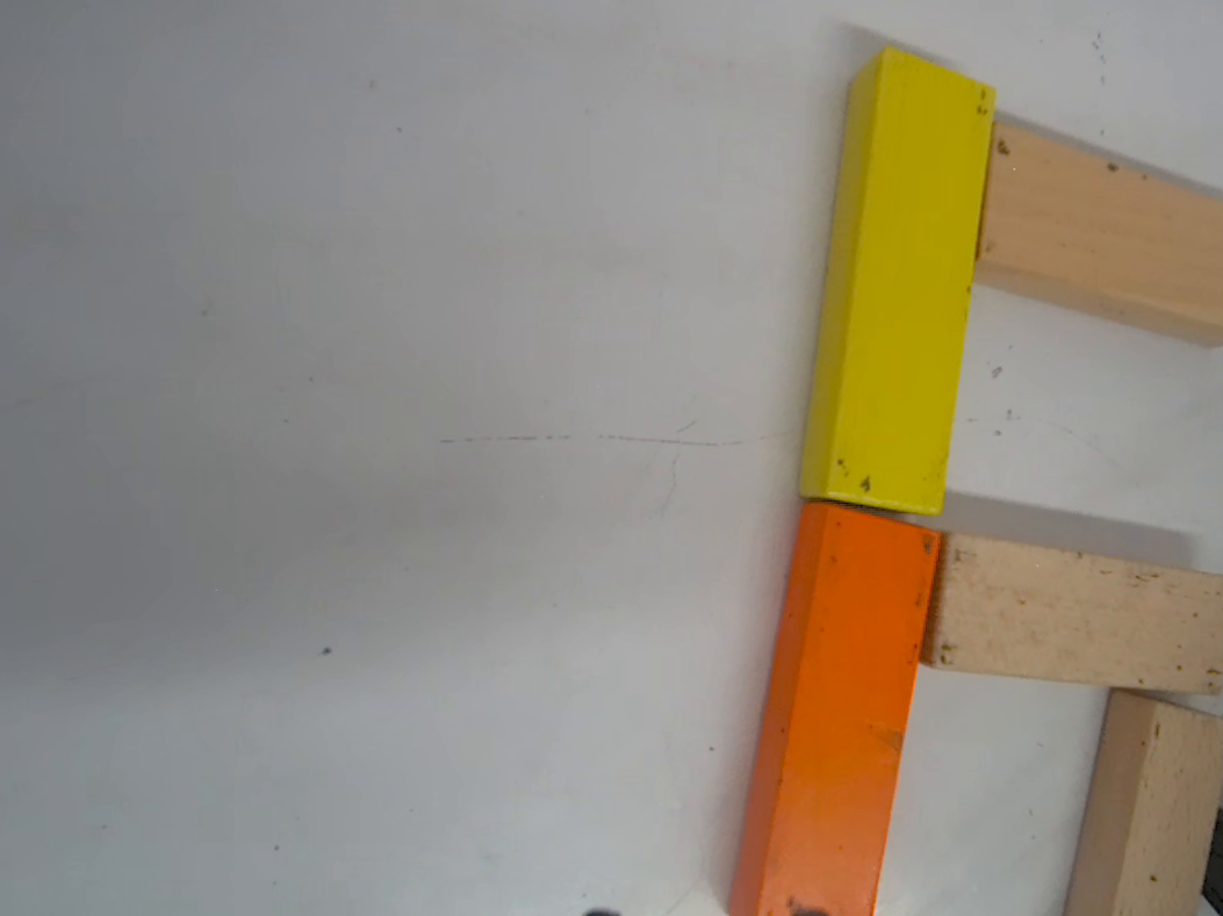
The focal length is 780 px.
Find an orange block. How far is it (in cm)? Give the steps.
Location: (861, 582)
Edge pixels: (763, 722), (900, 747)
Apparent size = √((900 - 763)² + (747 - 722)²) = 139 px
Actual size ≈ 3.0 cm
Distance = focal length · actual size / apparent size = 780 · 3.0 / 139 = 16.8 cm
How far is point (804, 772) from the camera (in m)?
0.162
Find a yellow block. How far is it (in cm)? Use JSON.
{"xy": [922, 113], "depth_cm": 16.4}
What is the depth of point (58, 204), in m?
0.130
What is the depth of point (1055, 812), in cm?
20.1
